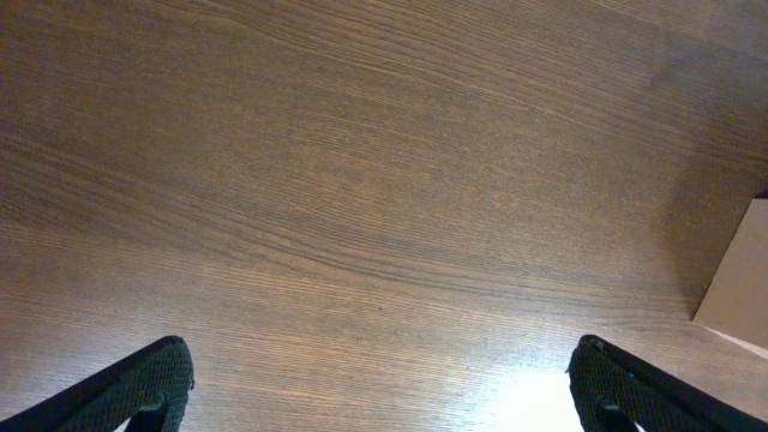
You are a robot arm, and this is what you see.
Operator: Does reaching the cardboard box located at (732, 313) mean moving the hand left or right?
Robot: right
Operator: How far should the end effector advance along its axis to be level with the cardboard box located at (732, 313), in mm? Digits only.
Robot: 210
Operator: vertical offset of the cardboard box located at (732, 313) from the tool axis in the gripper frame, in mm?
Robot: down 164
